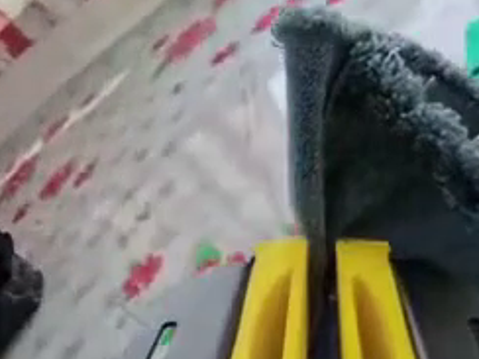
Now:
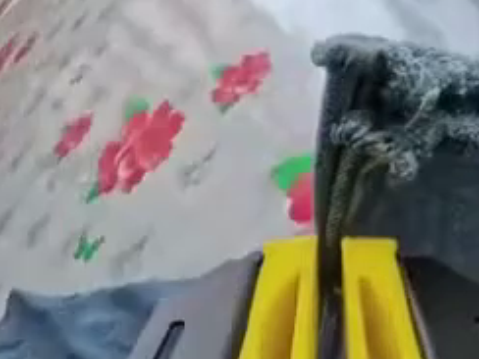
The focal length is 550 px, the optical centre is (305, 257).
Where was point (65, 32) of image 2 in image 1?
[127, 163]
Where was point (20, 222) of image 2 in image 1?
[88, 356]
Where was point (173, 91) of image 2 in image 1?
[243, 242]
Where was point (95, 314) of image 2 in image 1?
out of view
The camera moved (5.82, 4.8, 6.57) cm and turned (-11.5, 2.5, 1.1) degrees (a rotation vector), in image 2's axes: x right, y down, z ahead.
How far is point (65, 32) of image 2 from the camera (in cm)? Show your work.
Same point in image 1: (127, 163)
Lens distortion: too large to triangulate
Depth by eye: about 117.2 cm
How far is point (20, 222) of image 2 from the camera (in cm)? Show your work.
Same point in image 1: (88, 356)
Lens distortion: too large to triangulate
Depth by eye: about 84.4 cm
